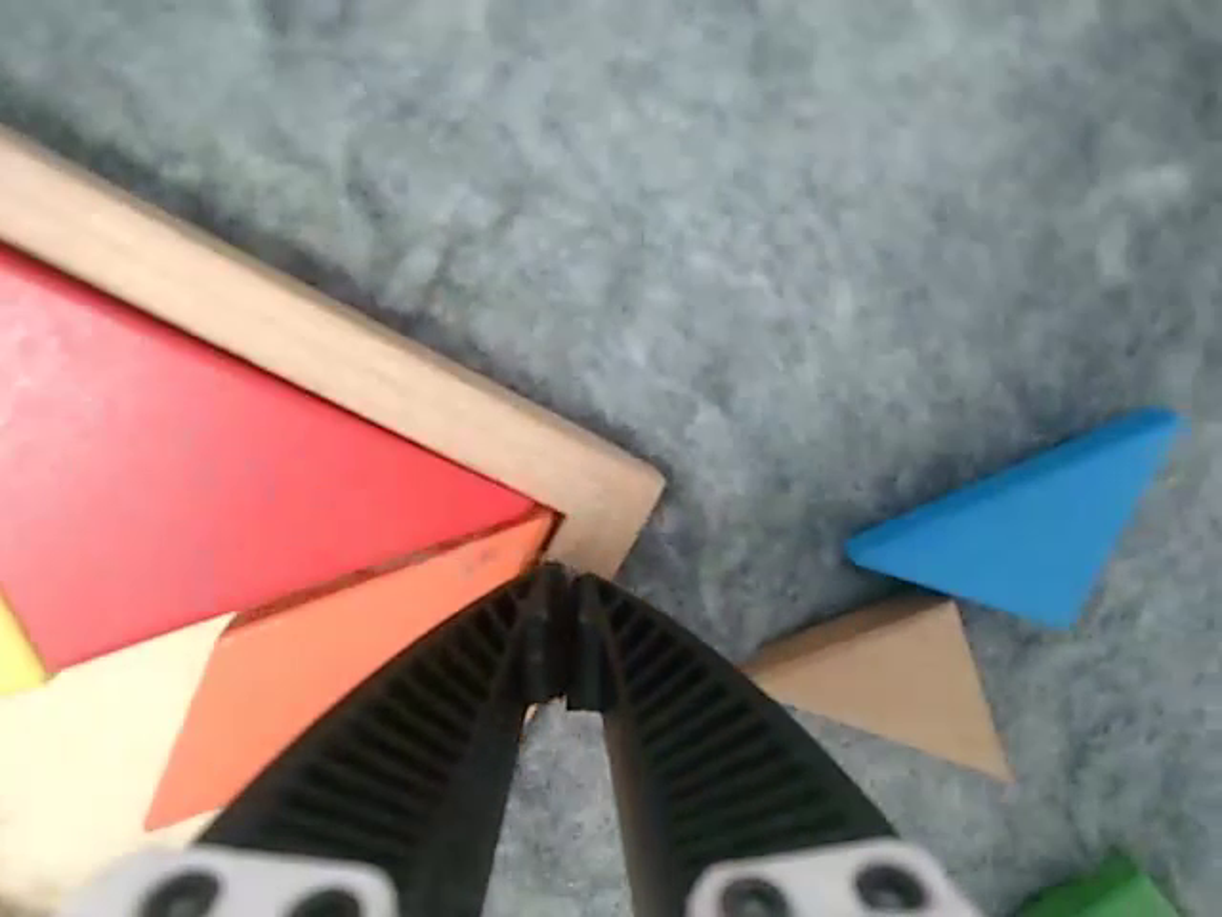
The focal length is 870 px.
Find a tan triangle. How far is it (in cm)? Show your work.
Pixel: (888, 669)
Opposite edges: (872, 734), (921, 597)
Size in pixels = sqrt((921 - 872)^2 + (734 - 597)^2) = 145 px
Physical size: about 2.3 cm
Distance = focal length * physical size / size in pixels = 870 * 2.3 / 145 = 13.8 cm
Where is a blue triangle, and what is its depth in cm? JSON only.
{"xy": [1032, 526], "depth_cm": 12.3}
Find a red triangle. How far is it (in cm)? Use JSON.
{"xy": [191, 478], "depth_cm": 11.4}
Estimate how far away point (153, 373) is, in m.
0.109
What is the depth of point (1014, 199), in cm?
11.8
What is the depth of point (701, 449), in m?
0.126
